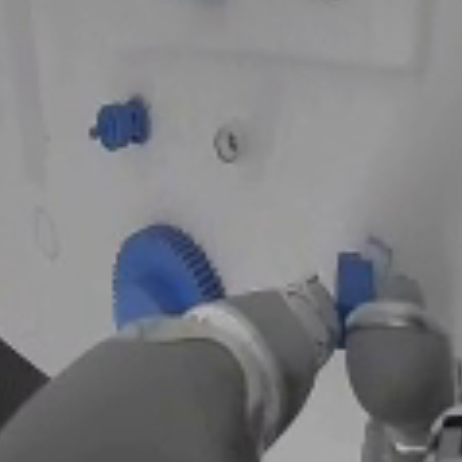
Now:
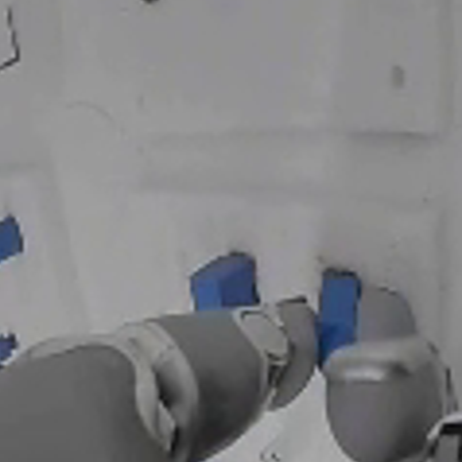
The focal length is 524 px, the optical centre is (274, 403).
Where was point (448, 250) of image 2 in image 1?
out of view
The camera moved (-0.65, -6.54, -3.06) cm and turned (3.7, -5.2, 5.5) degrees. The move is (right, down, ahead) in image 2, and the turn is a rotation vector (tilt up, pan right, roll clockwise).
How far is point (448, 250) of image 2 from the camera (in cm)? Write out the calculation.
Same point in image 1: out of view, so can't triangulate
Estimated depth ≈ 12.2 cm
